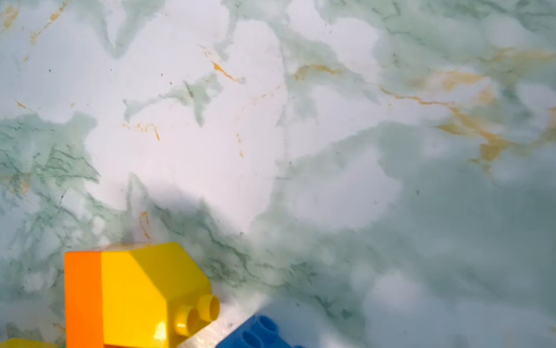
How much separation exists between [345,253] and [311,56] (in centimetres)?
6.7

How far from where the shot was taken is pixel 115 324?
0.116 m

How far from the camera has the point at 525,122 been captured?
11.6cm

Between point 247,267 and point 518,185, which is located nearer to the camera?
point 518,185

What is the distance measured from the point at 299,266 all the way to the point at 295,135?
1.75 inches

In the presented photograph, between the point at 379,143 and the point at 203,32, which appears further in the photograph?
the point at 203,32

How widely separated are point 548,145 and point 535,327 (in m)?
0.049

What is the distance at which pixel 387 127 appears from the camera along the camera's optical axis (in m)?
0.126

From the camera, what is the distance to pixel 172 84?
150 mm

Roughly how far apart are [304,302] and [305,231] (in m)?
0.024

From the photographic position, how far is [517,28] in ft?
0.389

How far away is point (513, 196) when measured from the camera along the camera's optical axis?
0.116m

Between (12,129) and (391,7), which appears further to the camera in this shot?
(12,129)

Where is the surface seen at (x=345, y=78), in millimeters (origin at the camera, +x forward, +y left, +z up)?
(131, -23, 31)

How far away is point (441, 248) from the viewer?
11.9 cm

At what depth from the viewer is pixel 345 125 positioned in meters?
0.130

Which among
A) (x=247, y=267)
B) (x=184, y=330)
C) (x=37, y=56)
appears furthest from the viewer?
(x=37, y=56)

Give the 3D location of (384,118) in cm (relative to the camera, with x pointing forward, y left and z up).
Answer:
(12.7, -3.5, 1.7)

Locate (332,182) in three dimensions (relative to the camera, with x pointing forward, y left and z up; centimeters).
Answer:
(13.0, -1.9, -0.3)

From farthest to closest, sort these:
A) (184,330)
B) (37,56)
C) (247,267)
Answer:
(37,56) → (247,267) → (184,330)

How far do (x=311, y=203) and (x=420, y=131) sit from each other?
4.1 centimetres

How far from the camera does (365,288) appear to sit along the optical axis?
12.4 cm

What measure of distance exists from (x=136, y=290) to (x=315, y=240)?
0.064 m
